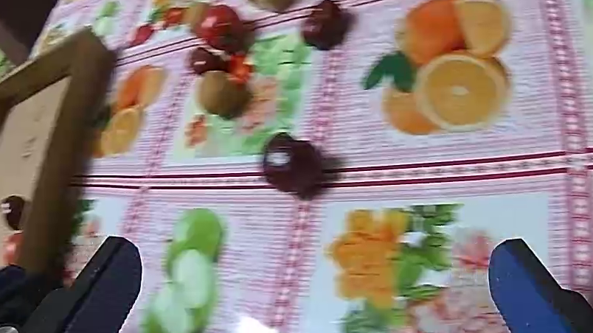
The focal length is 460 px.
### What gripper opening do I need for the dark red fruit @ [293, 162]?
Close to 3.0 cm.

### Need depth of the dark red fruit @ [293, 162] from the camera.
That's 20.4 cm.

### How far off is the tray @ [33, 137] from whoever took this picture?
39.0 cm.

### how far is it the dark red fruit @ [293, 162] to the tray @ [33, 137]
Around 32.6 cm, point to point.

